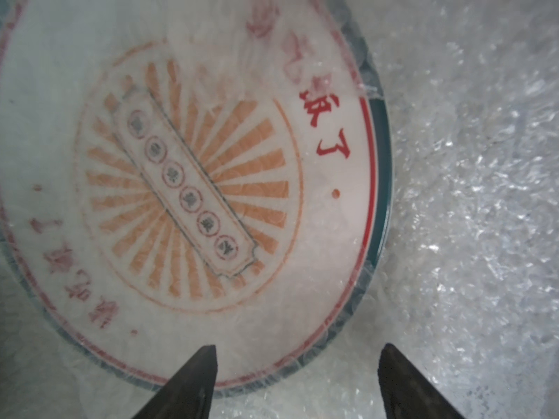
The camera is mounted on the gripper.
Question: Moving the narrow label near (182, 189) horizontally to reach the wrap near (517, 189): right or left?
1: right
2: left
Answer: 1

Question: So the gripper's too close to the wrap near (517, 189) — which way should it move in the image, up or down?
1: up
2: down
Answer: 2

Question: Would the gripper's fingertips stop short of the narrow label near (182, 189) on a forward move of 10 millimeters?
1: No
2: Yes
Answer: 2

